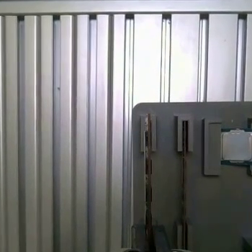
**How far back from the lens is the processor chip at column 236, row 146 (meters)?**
The processor chip at column 236, row 146 sits about 0.285 meters away.

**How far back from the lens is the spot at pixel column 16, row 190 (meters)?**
The spot at pixel column 16, row 190 sits about 0.315 meters away.

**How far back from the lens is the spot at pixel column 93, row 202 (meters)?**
The spot at pixel column 93, row 202 sits about 0.310 meters away.

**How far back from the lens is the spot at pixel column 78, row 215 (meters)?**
The spot at pixel column 78, row 215 sits about 0.310 meters away.

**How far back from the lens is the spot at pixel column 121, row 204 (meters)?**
The spot at pixel column 121, row 204 sits about 0.307 meters away.

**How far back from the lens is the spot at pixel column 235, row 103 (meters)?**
The spot at pixel column 235, row 103 sits about 0.294 meters away.

